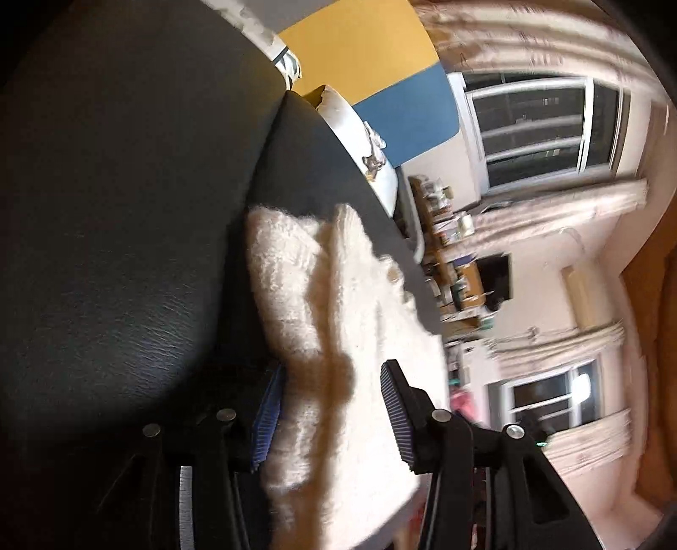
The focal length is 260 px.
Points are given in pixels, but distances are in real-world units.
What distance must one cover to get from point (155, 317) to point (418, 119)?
43.31 inches

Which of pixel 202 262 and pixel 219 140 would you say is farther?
pixel 219 140

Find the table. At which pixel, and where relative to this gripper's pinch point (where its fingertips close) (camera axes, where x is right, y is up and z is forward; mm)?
(127,212), offset (-77, 66, -59)

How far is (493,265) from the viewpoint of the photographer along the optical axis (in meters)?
2.287

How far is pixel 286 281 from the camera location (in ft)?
0.401

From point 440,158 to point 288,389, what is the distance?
1.561 meters

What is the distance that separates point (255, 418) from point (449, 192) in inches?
68.03

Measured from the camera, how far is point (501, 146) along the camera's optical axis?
1195mm

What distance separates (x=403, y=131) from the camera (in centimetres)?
85.7

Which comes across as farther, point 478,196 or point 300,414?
point 478,196

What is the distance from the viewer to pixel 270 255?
4.67 inches

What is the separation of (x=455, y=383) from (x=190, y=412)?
10.056ft

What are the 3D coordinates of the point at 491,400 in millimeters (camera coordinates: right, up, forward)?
(1855, -1229, 2459)

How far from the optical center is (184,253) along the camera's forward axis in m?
0.094

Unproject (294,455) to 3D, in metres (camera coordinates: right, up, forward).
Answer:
(-0.017, -0.069, 0.096)

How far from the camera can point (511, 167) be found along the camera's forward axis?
1.350 meters

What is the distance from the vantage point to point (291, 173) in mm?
183

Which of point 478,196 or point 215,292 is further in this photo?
point 478,196
